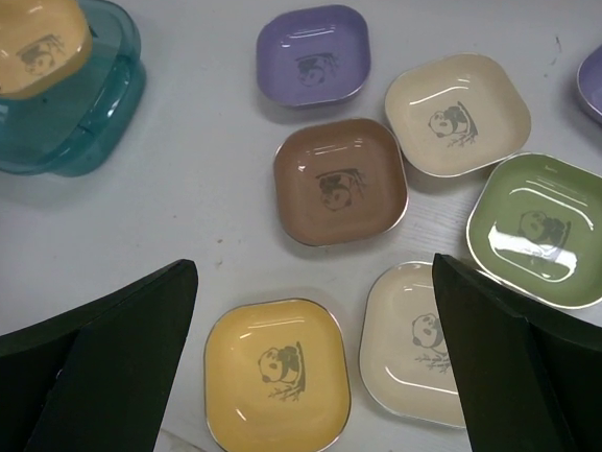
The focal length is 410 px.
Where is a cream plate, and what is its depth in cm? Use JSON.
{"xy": [457, 113], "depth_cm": 49.1}
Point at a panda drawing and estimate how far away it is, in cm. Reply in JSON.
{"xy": [281, 365], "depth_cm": 42.3}
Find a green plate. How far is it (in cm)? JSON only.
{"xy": [550, 231], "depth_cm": 43.0}
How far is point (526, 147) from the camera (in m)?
0.466
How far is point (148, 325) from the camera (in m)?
0.109
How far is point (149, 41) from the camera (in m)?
0.600
